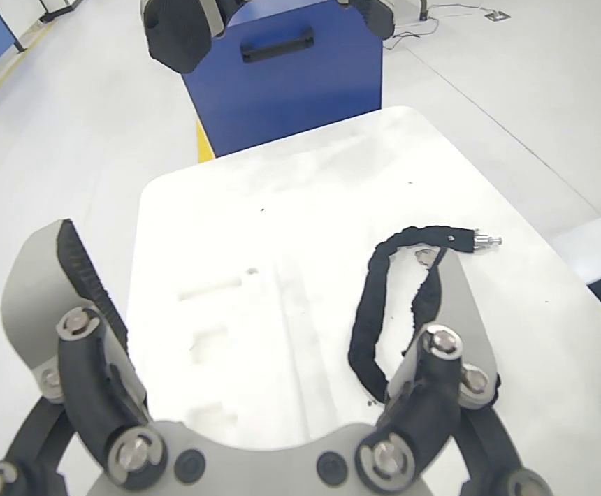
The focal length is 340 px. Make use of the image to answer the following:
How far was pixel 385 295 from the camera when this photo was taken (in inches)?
17.09

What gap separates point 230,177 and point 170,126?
162.5 centimetres

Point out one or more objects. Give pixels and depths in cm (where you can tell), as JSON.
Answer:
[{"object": "blue cabinet", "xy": [287, 73], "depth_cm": 66.1}, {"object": "chain", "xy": [376, 305]}]

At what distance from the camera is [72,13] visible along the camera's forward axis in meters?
4.415

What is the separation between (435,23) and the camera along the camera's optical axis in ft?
7.529

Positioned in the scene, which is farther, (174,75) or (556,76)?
(174,75)

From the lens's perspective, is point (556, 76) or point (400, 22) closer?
point (556, 76)

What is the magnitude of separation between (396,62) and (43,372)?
2412mm

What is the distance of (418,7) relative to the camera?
8.169 feet

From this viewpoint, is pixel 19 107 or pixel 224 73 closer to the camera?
pixel 224 73

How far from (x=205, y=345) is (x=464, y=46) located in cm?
241.6

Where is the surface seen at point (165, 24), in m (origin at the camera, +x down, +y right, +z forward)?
(-0.134, -0.080, 0.184)

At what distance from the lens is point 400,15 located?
2452mm

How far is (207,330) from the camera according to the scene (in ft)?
1.392

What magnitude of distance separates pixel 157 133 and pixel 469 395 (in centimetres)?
224.7

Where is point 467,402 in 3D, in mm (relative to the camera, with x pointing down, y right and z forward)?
(35, 38, 80)

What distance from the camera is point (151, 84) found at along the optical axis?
2.404 meters

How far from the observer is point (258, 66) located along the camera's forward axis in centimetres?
64.5
